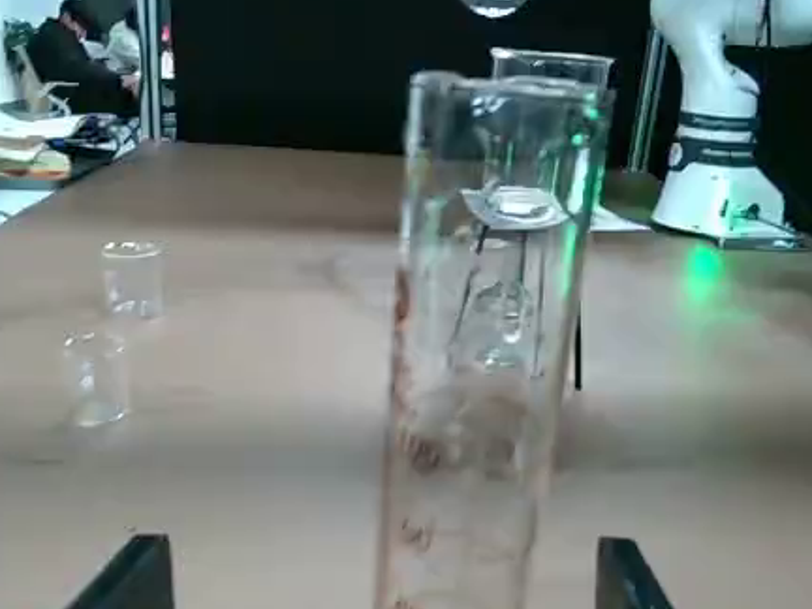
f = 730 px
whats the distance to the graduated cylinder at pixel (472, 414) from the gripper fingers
I estimate 35 millimeters.
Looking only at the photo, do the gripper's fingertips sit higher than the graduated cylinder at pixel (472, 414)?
No.
